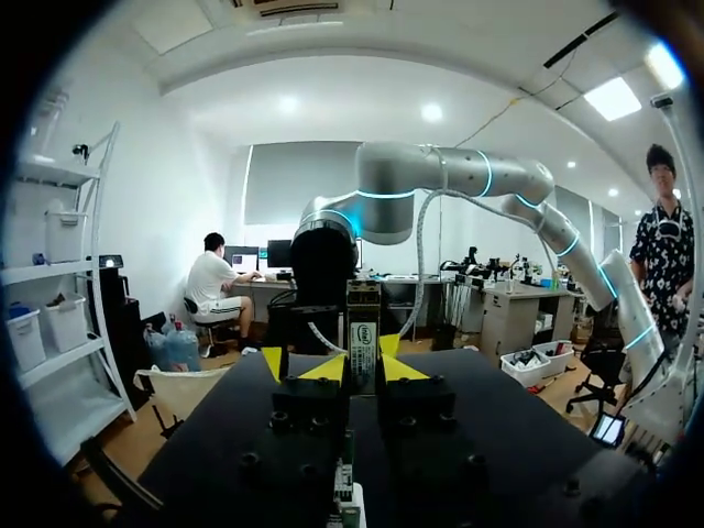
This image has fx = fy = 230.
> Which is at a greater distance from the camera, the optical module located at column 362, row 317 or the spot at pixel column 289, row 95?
The spot at pixel column 289, row 95
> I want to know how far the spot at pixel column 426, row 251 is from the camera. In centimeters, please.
296.5 centimeters
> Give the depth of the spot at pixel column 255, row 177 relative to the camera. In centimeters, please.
284.7 centimeters
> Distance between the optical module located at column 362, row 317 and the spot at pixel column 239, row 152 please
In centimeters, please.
372.5 centimeters
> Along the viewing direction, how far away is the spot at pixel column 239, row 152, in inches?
110.2 inches
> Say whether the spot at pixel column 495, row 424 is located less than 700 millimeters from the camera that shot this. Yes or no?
Yes
